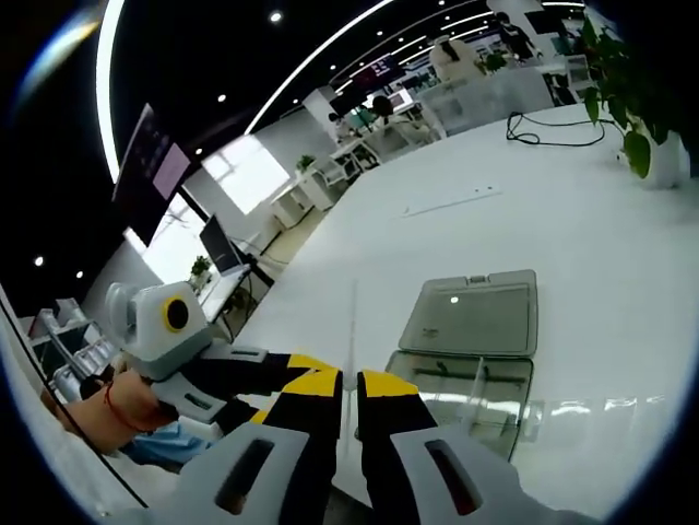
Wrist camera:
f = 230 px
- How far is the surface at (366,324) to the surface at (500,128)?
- Between the surface at (366,324) and the surface at (500,128), the distance is 0.86 m.
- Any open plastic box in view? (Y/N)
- Y
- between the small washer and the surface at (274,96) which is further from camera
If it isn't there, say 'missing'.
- missing
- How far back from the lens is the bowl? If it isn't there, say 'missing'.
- missing
